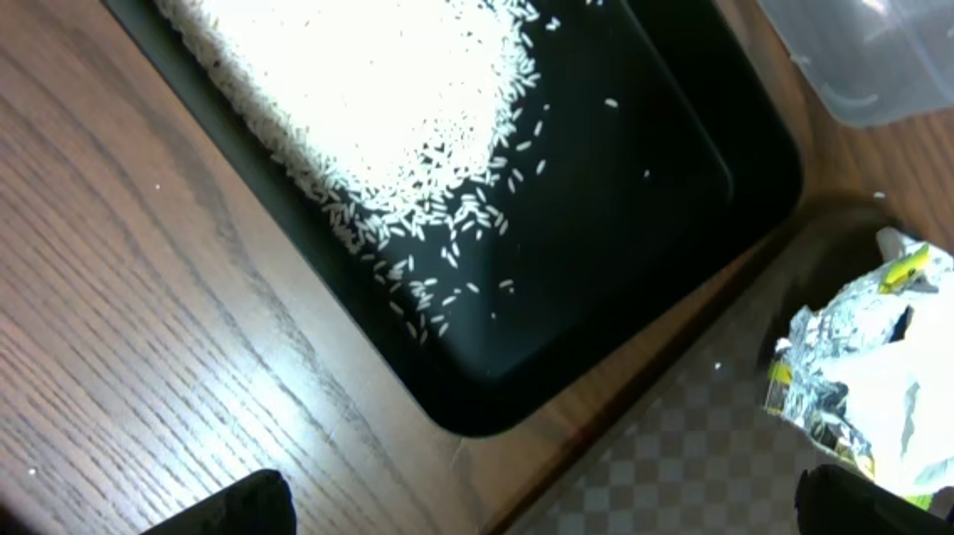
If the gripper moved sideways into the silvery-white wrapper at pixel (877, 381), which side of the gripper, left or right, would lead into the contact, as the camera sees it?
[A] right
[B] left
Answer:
[A] right
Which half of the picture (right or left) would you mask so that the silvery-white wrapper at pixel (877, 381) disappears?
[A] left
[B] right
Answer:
[B] right
